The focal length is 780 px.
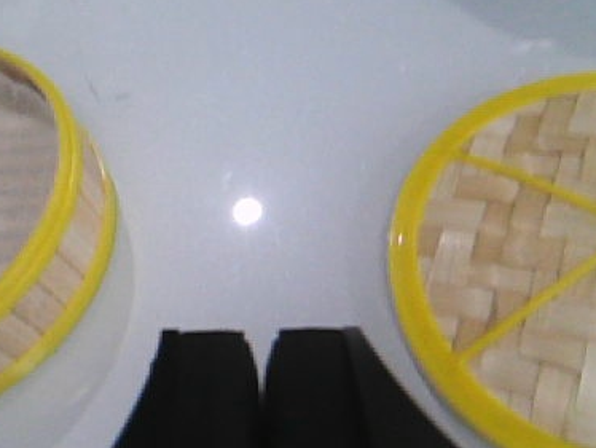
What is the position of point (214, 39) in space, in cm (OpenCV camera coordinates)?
(-5.5, -12.1, 50.8)

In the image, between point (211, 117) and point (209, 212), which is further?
point (211, 117)

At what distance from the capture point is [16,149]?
0.446m

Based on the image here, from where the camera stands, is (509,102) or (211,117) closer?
(509,102)

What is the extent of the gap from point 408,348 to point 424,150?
0.382ft

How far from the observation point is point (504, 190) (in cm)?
39.2

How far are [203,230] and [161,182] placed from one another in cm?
4.3

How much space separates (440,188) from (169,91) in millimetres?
188

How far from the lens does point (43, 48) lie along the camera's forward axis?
525 millimetres

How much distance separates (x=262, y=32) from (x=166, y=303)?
0.193 metres

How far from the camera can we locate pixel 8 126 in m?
0.457

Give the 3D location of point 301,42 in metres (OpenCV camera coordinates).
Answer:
(0.003, -0.116, 0.496)

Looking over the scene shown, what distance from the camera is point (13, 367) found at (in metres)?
0.396

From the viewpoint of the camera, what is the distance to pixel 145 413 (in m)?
0.093

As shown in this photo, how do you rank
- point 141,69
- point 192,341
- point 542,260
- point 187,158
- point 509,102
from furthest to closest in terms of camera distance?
point 141,69, point 187,158, point 509,102, point 542,260, point 192,341

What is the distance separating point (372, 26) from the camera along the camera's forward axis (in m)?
0.494

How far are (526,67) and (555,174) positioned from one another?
101 mm

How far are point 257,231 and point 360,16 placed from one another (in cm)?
16.4

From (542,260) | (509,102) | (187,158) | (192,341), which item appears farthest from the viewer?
(187,158)

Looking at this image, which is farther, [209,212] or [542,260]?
[209,212]

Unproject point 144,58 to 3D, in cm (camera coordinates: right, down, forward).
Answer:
(-10.1, -10.9, 50.8)

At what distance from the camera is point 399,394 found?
9.8cm

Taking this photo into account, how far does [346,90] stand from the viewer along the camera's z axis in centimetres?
47.3
